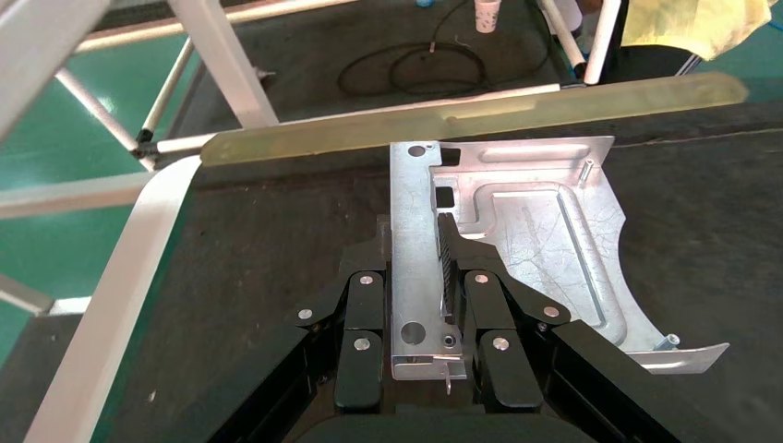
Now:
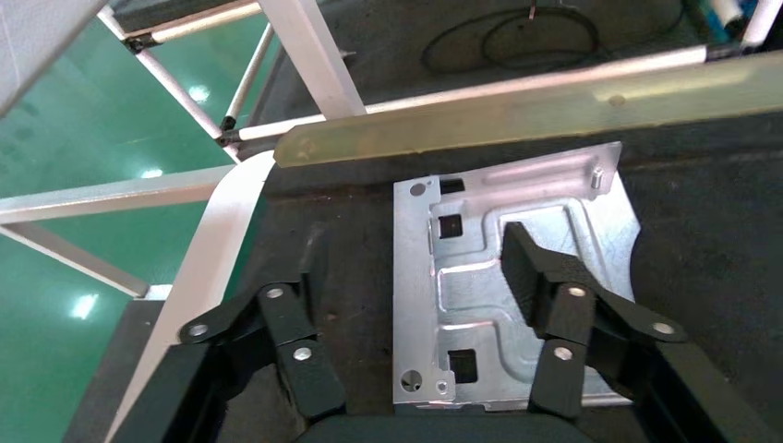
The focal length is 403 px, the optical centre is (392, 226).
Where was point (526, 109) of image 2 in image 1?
[395, 124]
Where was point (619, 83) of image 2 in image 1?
[457, 108]
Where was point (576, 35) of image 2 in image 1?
[467, 68]
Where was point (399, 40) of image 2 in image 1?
[315, 64]
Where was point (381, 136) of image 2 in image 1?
[289, 142]
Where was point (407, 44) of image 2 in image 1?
[323, 68]
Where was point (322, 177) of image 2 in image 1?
[241, 173]
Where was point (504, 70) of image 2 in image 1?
[409, 95]
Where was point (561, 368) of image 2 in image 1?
on the gripper
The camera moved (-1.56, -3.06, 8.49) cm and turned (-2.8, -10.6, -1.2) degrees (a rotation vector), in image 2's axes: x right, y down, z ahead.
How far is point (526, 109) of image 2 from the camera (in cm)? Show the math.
In image 1: (395, 124)
Lens distortion: small
Without the rotation = (395, 124) rotated by (2.8, 10.6, 1.2) degrees = (474, 101)
Shift in x = 474 − 526 = -52 px
Pixels from centre = 474 − 392 = 82 px
Depth = (focal length × move right − pixels from centre × move ahead) ÷ shift = (403 × (-1.56) − 82 × 8.49) ÷ (-52) = (-628.68 − 696.18) ÷ (-52) = -1324.86 ÷ (-52) = 25.5 cm
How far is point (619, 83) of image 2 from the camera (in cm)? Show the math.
In image 1: (457, 108)
Lens distortion: small
Without the rotation = (457, 108) rotated by (2.8, 10.6, 1.2) degrees = (541, 82)
Shift in x = 541 − 619 = -78 px
Pixels from centre = 541 − 392 = 149 px
Depth = (focal length × move right − pixels from centre × move ahead) ÷ shift = (403 × (-1.56) − 149 × 8.49) ÷ (-78) = (-628.68 − 1265.01) ÷ (-78) = -1893.69 ÷ (-78) = 24.3 cm
